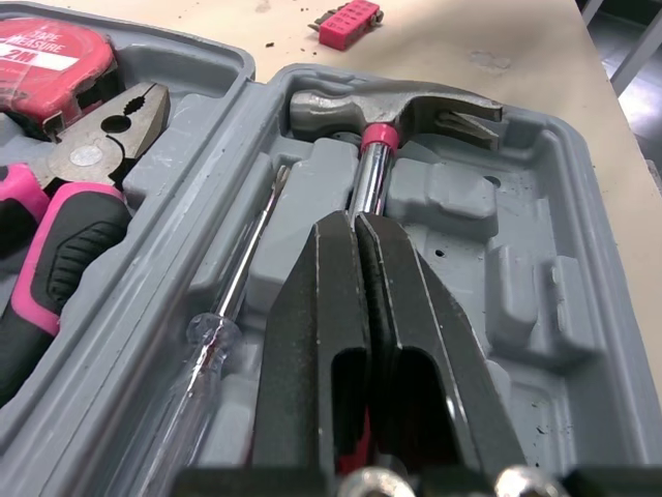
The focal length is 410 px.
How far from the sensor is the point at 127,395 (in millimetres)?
83

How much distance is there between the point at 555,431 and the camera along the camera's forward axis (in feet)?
0.33

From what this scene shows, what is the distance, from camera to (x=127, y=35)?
171 millimetres

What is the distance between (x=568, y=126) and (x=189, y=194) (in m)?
0.14

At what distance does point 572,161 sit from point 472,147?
0.122 feet

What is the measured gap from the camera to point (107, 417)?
7.8cm

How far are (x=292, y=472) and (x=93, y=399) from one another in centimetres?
5.2

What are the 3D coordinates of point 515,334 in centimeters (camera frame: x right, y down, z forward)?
(4.9, 2.3, 10.6)

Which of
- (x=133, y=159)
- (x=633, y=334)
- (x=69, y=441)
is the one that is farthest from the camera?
(x=133, y=159)

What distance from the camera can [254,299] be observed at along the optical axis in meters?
0.11

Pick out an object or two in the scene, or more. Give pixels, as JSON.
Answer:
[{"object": "clear-handled screwdriver", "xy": [212, 332]}]

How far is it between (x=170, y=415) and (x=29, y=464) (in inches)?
0.98

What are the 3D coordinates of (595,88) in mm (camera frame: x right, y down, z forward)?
(153, -92, 232)

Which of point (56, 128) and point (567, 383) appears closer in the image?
point (567, 383)

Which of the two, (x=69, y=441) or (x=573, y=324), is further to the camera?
(x=573, y=324)

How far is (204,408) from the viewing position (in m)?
0.09

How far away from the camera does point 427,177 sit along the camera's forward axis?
131 millimetres

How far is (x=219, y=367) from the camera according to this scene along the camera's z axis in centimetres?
9.8
